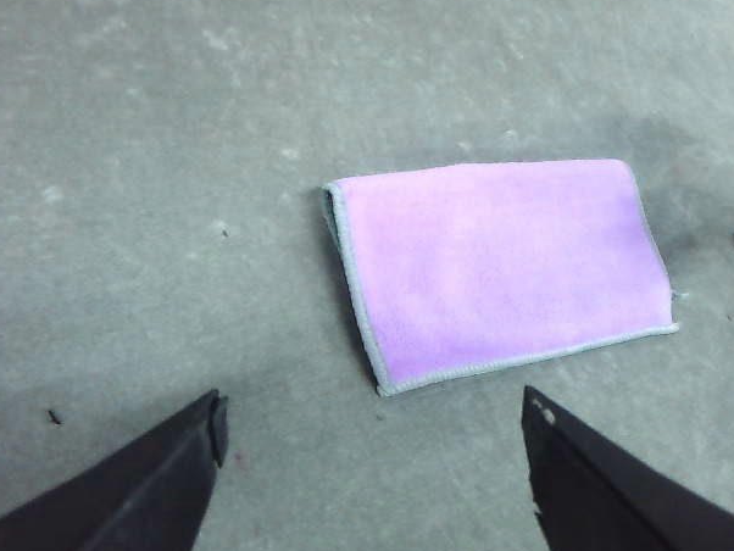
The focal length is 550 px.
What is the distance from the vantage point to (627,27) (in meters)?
0.55

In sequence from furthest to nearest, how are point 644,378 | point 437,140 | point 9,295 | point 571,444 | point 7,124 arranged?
point 437,140, point 644,378, point 7,124, point 9,295, point 571,444

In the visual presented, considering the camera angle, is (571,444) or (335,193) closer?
(571,444)

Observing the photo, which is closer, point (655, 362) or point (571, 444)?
point (571, 444)

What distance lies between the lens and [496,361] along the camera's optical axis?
305mm

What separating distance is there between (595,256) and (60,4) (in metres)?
0.36

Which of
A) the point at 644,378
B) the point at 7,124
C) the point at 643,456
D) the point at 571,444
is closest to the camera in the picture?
the point at 571,444

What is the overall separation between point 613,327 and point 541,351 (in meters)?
0.06

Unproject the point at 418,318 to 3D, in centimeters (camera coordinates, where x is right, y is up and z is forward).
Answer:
(2.8, -2.3, 29.6)

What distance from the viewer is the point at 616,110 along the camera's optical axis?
1.546ft

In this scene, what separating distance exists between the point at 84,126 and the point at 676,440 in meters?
0.38

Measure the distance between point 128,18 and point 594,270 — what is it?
1.082 ft

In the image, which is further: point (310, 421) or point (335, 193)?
point (335, 193)

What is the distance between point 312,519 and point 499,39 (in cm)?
39.6

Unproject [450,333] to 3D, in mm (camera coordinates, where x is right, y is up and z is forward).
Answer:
(45, -31, 300)

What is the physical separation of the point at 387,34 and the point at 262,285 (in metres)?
0.23

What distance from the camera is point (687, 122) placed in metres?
0.50

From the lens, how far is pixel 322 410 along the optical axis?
26.5 cm

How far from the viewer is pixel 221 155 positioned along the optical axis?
313 mm

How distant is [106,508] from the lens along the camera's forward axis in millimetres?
79

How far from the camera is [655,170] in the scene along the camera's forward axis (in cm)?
45.0

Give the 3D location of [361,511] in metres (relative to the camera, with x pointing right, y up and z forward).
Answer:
(-0.002, -0.106, 0.250)

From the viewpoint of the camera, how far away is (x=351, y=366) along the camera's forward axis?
0.28 m
